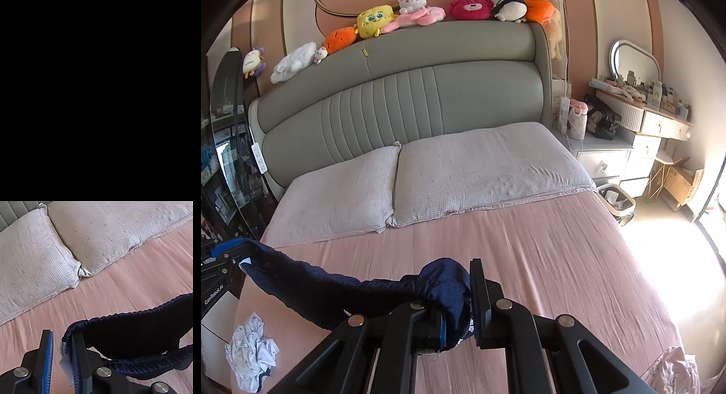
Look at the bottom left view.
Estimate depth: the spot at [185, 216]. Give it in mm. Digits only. 602
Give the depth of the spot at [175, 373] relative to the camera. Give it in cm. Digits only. 38.2
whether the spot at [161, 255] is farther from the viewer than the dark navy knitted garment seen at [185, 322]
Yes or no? Yes.
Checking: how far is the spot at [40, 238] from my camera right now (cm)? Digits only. 62.5
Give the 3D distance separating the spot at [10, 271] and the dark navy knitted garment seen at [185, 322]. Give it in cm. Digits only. 58.7
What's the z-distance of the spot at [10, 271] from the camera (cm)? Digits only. 58.4
